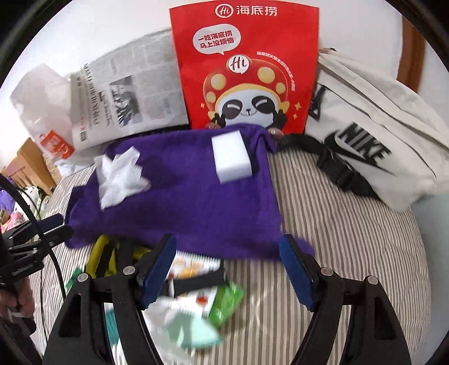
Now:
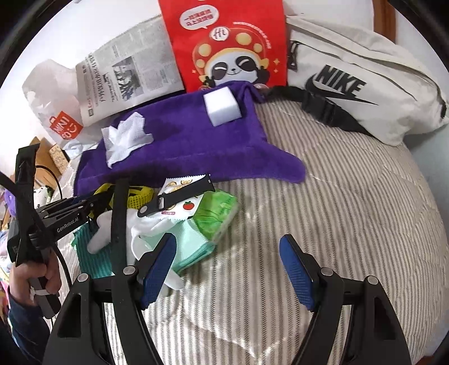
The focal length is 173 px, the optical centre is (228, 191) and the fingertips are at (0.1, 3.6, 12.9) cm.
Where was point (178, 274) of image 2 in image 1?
[185, 349]
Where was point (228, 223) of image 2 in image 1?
[233, 310]
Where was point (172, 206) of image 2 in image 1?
[184, 294]
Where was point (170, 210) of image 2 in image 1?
[182, 299]
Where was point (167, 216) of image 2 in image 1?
[179, 308]
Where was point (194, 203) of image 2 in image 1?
[208, 300]
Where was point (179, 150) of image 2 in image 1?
[181, 210]
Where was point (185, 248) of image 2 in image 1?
[194, 335]
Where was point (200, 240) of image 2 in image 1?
[209, 333]
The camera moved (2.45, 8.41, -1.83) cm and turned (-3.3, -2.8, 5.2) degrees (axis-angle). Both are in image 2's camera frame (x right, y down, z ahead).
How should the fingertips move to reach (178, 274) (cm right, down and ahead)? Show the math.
In image 1: (185, 349)
Lens distortion: too large to triangulate
Depth ~ 15.1 cm
Right of the camera ~ -4.9 cm
Down from the camera ~ 8.2 cm
From the fingertips = (right, down, depth) - fingertips = (-4.9, 8.2, 15.1) - (0.1, 3.6, 12.9) = (-5.0, 4.6, 2.2) cm
Between the fingers? no
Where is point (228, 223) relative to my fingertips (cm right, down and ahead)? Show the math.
In image 1: (233, 310)
Lens distortion: too large to triangulate
Depth ~ 17.6 cm
Right of the camera = (x - centre x) * depth / focal length = (228 - 228) * 17.6 / 173 = 0.0 cm
Down from the camera = (y - centre y) * depth / focal length = (223 - 191) * 17.6 / 173 = 3.3 cm
From the fingertips = (right, down, depth) - fingertips = (0.0, 3.3, 17.6) - (0.1, 3.6, 12.9) = (-0.1, -0.3, 4.7) cm
Between the fingers? no
